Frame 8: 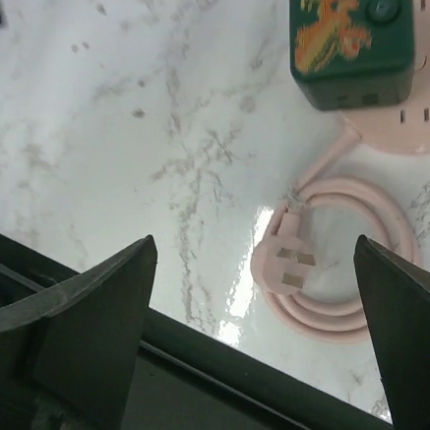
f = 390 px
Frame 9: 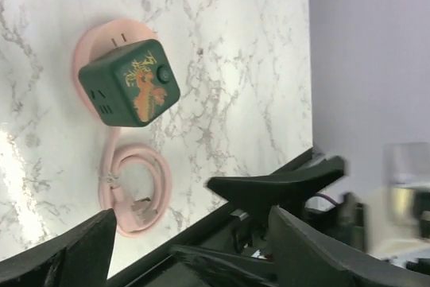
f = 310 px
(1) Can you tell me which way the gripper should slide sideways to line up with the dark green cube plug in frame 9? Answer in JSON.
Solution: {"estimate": "left"}
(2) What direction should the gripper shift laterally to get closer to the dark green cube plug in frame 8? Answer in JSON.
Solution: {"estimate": "right"}
